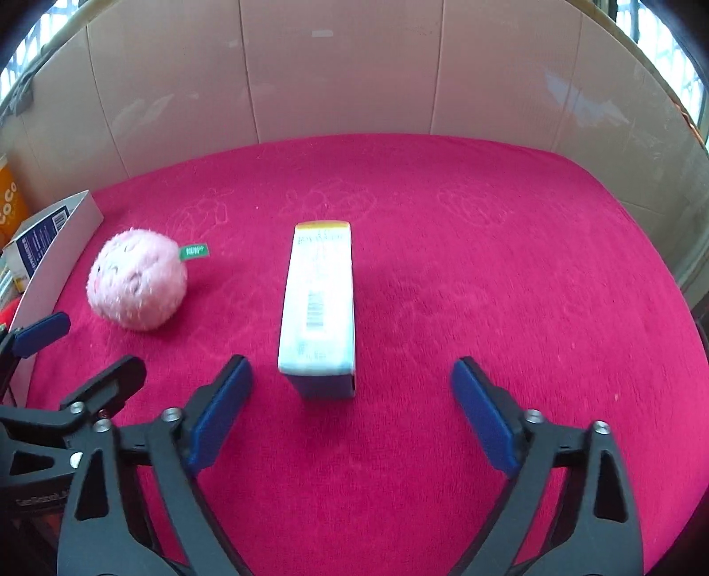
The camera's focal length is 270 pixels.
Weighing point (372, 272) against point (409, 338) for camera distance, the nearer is point (409, 338).
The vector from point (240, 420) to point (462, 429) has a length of 9.7 cm.
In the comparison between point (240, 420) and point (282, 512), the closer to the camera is point (282, 512).
